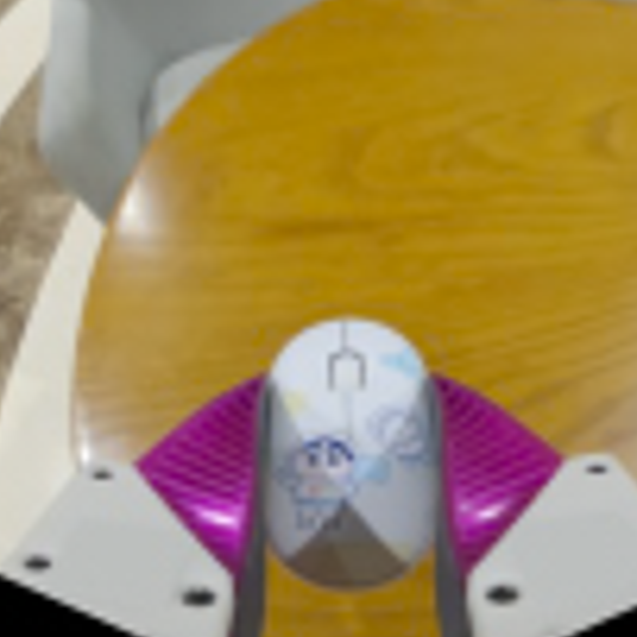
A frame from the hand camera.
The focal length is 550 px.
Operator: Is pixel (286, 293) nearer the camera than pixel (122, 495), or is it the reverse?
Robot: Pixel (122, 495).
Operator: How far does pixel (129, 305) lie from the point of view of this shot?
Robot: Approx. 28.1 cm.
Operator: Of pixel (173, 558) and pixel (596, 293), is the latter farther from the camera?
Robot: Yes.
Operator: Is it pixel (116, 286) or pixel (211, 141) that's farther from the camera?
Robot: Pixel (211, 141).
